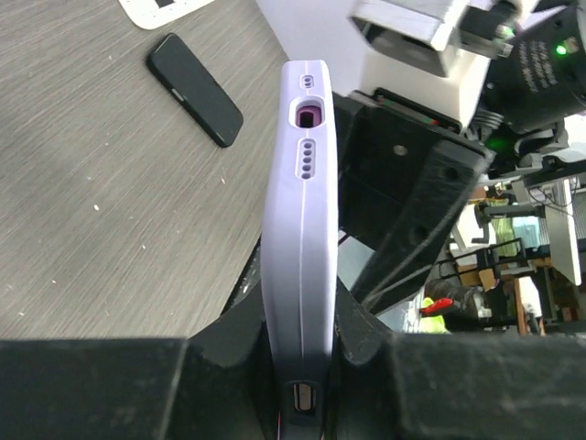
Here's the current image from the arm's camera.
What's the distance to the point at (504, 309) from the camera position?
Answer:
The depth of the point at (504, 309) is 134.0 in.
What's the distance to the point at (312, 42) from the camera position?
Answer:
The depth of the point at (312, 42) is 30.4 in.
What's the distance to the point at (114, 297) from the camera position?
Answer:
The depth of the point at (114, 297) is 15.2 in.
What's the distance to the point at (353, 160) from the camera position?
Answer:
The depth of the point at (353, 160) is 8.5 in.
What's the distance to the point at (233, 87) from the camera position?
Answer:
The depth of the point at (233, 87) is 24.0 in.
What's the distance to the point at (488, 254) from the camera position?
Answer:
The depth of the point at (488, 254) is 157.8 in.
